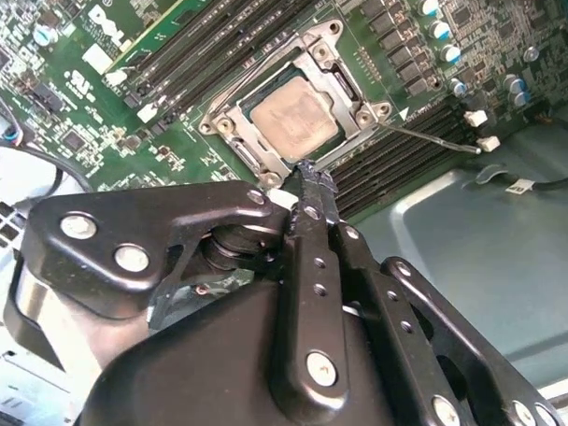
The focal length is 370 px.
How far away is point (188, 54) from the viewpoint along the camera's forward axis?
201 millimetres

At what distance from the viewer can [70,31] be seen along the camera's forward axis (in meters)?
0.197

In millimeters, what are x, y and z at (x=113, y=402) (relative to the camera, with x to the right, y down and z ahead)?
(-23, 26, 50)

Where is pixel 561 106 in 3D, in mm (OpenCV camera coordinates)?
(167, -64, 221)

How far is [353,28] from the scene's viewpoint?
19.7cm

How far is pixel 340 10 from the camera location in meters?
0.192

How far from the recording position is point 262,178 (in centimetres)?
24.2

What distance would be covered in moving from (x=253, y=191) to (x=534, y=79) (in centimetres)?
19.7

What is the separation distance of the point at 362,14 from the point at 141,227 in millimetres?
174

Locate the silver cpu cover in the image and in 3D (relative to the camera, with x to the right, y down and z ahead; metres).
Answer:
(333, 72), at (0.028, -0.079, 0.208)

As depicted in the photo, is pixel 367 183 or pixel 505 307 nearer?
pixel 505 307

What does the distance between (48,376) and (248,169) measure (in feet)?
0.609

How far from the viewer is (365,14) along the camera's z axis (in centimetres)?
19.0

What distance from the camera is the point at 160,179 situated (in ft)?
0.816

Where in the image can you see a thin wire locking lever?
(456, 146)

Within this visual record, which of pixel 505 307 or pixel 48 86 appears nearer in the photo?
pixel 505 307

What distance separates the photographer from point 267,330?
7.4cm

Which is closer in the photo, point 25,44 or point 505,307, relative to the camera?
point 505,307

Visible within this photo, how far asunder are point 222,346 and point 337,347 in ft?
0.069
